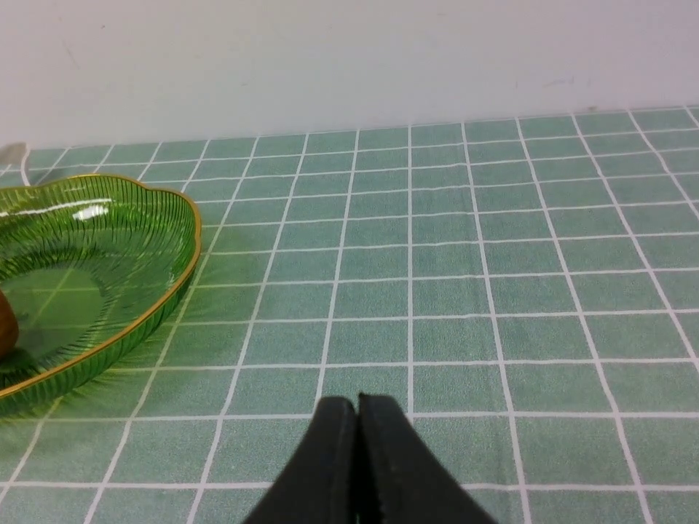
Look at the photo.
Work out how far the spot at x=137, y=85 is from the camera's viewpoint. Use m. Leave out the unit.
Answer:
0.621
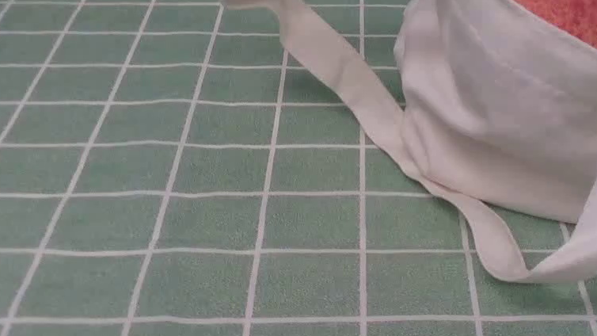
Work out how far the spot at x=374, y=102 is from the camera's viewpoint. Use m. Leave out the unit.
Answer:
0.381
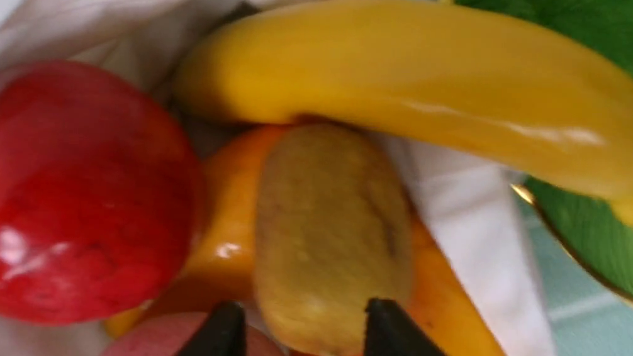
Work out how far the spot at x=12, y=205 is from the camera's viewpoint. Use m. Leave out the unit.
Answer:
0.137
